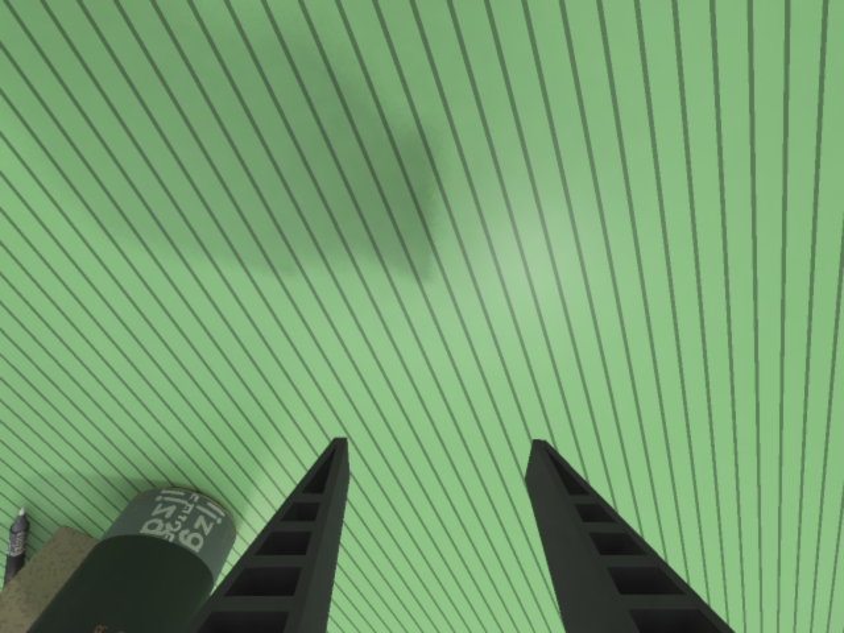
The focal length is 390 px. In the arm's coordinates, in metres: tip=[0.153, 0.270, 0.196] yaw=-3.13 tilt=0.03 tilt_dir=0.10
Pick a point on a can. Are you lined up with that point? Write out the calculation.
Can: pixel (147, 567)
Going straight down, the gripper lands at: (433, 315)
Error right in the picture ≈ -0.150 m
Error up in the picture ≈ -0.132 m
Picture right, in the arm's axes = (cos(yaw), sin(yaw)) = (cos(-3.13), sin(-3.13)) = (-1.000, -0.012)
Picture up, in the arm's axes = (-sin(yaw), cos(yaw)) = (0.012, -1.000)
Move = error right * picture right + error up * picture up = -0.150 * (-1.000, -0.012) + (-0.132) * (0.012, -1.000) = (0.148, 0.134) m
Goal = tip + move = (0.153, 0.270) + (0.148, 0.134) = (0.301, 0.404) m
Length of the move = sqrt(0.148^2 + 0.134^2) = 0.200 m
Lined up (within 0.02 m)? 0.200 >= 0.02, so no
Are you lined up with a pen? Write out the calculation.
Pen: pixel (16, 546)
Going straight down, the gripper lands at: (433, 315)
Error right in the picture ≈ -0.284 m
Error up in the picture ≈ -0.188 m
Picture right, in the arm's axes = (cos(yaw), sin(yaw)) = (cos(-3.13), sin(-3.13)) = (-1.000, -0.012)
Picture up, in the arm's axes = (-sin(yaw), cos(yaw)) = (0.012, -1.000)
Move = error right * picture right + error up * picture up = -0.284 * (-1.000, -0.012) + (-0.188) * (0.012, -1.000) = (0.282, 0.191) m
Goal = tip + move = (0.153, 0.270) + (0.282, 0.191) = (0.435, 0.461) m
Length of the move = sqrt(0.282^2 + 0.191^2) = 0.341 m
Lined up (within 0.02 m)? 0.341 >= 0.02, so no
